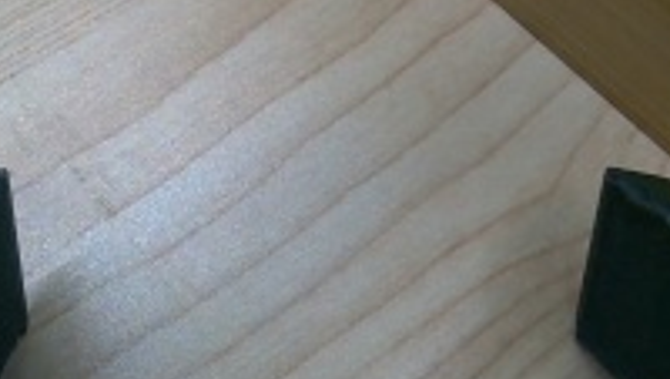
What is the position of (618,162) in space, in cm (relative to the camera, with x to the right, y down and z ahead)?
(4.3, -0.4, 11.8)

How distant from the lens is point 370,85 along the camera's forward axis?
0.119 m

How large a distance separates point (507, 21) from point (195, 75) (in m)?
0.053

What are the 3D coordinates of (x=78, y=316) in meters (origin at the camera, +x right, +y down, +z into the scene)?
(-0.035, 0.017, 0.096)

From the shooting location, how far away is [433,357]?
100 millimetres

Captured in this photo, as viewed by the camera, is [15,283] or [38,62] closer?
[15,283]

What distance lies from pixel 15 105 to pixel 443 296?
7.2 cm

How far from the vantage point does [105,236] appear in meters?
0.102

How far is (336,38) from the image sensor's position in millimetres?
123

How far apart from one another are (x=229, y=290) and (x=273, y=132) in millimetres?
27

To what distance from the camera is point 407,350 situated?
0.099 m

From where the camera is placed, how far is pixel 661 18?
0.106m

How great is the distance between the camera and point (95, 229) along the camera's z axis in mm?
102

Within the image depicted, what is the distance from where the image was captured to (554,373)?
0.330 ft

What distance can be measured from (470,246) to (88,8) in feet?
0.241

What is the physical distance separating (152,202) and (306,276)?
0.99 inches

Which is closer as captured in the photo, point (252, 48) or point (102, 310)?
point (102, 310)

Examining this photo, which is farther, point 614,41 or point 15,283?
point 614,41

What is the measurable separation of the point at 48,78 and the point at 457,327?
7.3 cm

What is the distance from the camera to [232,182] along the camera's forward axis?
10.8 cm

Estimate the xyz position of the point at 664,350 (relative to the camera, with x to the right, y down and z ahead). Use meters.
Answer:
(0.036, 0.018, 0.083)
